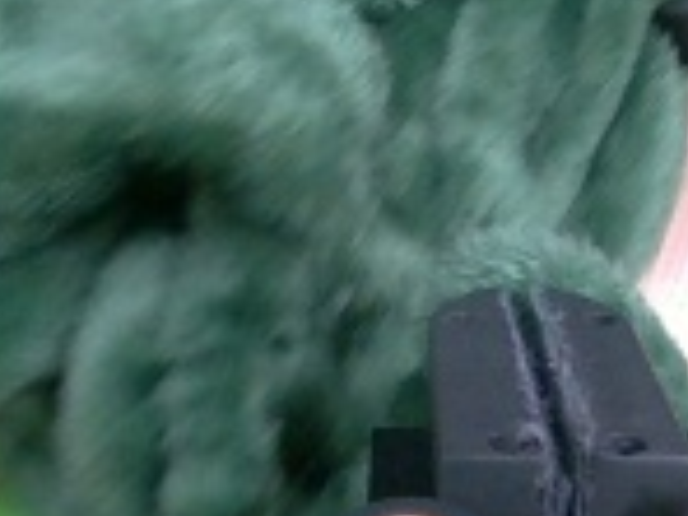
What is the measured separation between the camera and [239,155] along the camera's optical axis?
0.139 meters

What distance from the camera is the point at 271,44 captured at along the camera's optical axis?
5.41 inches

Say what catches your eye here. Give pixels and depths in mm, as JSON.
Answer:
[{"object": "green fleece", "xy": [146, 192], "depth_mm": 149}]

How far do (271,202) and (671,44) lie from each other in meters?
0.082

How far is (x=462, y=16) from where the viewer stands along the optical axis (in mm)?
173

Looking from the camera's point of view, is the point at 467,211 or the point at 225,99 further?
the point at 467,211

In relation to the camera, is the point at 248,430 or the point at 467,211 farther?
the point at 467,211

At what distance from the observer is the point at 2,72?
0.459ft

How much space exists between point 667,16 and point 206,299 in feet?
0.311

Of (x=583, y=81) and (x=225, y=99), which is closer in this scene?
(x=225, y=99)

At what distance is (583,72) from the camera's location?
0.172 meters

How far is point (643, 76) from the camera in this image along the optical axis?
0.176 meters

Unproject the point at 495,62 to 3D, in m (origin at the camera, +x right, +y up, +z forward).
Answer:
(0.026, 0.033, 0.171)

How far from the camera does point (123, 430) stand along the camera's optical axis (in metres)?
0.144

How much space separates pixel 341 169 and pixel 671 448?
7.6cm

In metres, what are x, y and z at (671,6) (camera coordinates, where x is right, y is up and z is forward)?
(0.058, 0.044, 0.174)

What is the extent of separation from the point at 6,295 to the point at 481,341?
0.245 ft

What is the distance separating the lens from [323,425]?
153 mm
